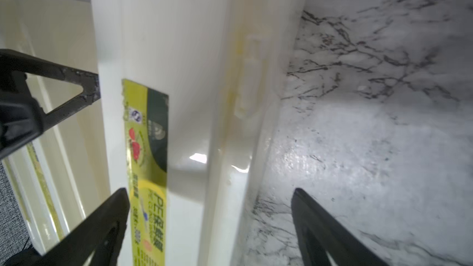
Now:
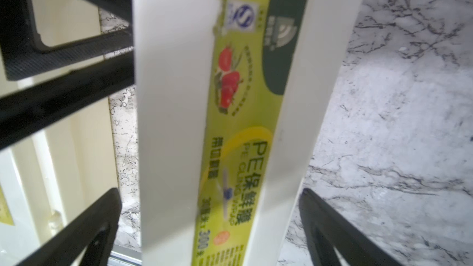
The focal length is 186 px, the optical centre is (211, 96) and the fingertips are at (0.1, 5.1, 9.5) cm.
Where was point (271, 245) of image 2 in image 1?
out of view
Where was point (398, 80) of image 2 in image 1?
[372, 124]
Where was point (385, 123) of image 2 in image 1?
[376, 178]
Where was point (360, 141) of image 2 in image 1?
[350, 199]
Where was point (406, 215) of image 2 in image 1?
out of view
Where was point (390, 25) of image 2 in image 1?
[335, 64]
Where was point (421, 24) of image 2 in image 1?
[375, 58]
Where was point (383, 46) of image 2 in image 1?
[335, 88]
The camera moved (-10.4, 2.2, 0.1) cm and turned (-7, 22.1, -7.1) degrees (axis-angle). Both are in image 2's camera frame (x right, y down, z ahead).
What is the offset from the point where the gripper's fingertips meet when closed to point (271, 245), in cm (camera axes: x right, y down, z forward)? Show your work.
Same point in image 1: out of view, so can't triangulate
Depth by eye ≈ 9.7 cm
Right of the camera ≈ 3.1 cm
Down from the camera ≈ 7.3 cm
From the fingertips = (right, down, depth) - fingertips = (3.1, 7.3, 9.7) - (0.1, 5.1, 9.5) = (3.0, 2.2, 0.2) cm
Would the fingertips close on that exact spot? no
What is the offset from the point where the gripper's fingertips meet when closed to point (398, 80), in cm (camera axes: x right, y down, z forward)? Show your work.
Same point in image 1: (372, 124)
Lens distortion: small
With the camera's turn undone = (372, 124) rotated by (7, -22.1, 7.1) degrees = (271, 109)
Parallax in x = 271 - 398 = -127 px
Pixels from centre = 271 - 211 = 60 px
Depth = (focal length × move right - pixels from centre × move ahead) / parallax = (186 × (-10.4) - 60 × 0.1) / (-127) = (-1934.4 - 6) / (-127) = -1940.4 / (-127) = 15.3 cm
Right of the camera ≈ 15.5 cm
Down from the camera ≈ -1.2 cm
From the fingertips = (right, down, depth) - fingertips = (15.5, -1.2, 15.3) - (0.1, 5.1, 9.5) = (15.4, -6.3, 5.8) cm
Would the fingertips close on that exact spot? no
